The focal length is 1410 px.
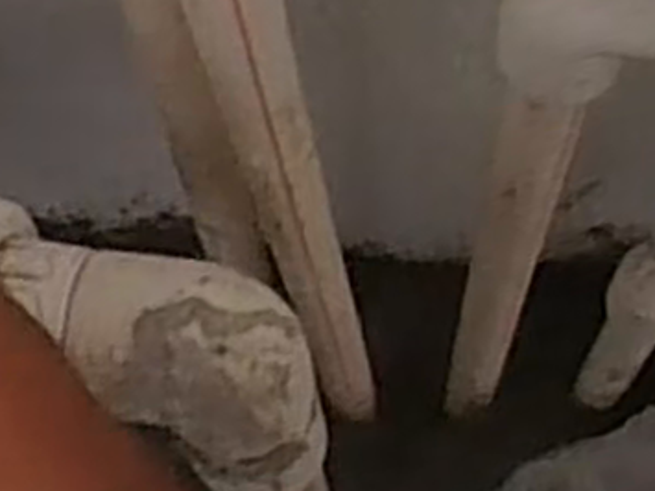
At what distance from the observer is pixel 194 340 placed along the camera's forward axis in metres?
0.333

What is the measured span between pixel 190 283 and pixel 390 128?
19.5 cm

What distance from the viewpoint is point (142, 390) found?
33.9cm

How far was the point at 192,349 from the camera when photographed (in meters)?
0.333

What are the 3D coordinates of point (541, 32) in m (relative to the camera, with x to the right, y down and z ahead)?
(0.044, -0.044, 0.292)

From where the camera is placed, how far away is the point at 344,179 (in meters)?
0.548

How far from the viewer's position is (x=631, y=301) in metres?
0.461

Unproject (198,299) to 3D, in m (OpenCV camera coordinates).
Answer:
(-0.030, 0.013, 0.336)

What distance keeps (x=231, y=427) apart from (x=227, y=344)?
0.026 m

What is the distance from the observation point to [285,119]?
13.13 inches

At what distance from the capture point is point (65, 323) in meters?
0.337

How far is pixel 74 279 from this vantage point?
1.120 feet

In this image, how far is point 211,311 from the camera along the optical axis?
0.335 m

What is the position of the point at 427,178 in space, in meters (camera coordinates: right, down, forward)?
(0.038, -0.025, 0.538)
